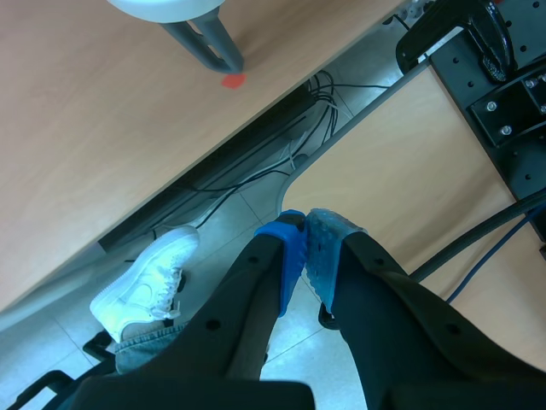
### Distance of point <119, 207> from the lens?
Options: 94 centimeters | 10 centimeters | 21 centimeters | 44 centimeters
44 centimeters

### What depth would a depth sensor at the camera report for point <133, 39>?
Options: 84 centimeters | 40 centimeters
40 centimeters

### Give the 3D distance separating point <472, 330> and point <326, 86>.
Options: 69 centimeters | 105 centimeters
105 centimeters

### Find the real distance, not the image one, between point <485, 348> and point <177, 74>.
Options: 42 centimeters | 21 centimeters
42 centimeters

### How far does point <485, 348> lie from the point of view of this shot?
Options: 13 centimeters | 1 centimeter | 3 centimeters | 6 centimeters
6 centimeters

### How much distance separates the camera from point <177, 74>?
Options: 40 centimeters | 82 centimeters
40 centimeters

